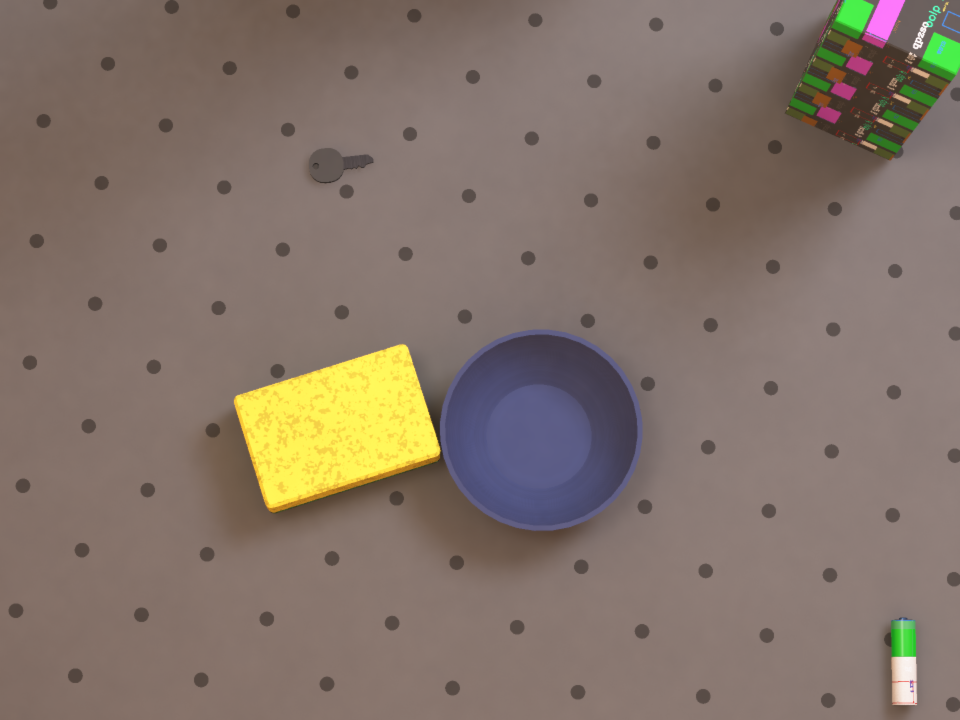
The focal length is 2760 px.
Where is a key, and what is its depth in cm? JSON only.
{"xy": [334, 164], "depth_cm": 166.8}
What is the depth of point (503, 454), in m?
1.64
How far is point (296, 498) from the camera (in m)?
1.60
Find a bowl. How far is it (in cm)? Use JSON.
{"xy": [541, 430], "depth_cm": 164.6}
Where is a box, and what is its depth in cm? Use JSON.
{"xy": [879, 70], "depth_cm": 152.0}
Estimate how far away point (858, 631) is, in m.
1.64
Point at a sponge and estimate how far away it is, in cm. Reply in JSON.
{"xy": [337, 428], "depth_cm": 161.1}
